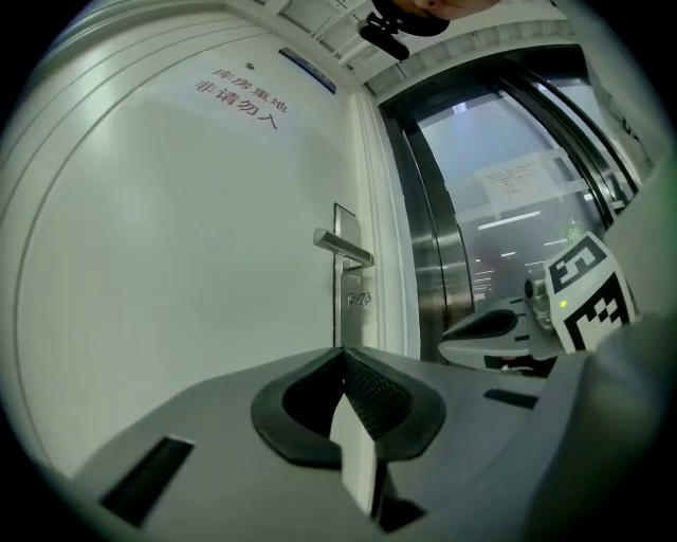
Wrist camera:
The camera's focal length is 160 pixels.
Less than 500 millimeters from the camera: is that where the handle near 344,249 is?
Yes

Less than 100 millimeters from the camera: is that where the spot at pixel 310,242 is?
No

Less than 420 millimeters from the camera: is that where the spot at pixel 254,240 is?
Yes

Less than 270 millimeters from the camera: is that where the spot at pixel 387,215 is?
No

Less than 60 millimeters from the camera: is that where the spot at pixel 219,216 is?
No

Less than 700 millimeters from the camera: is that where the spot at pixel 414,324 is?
Yes

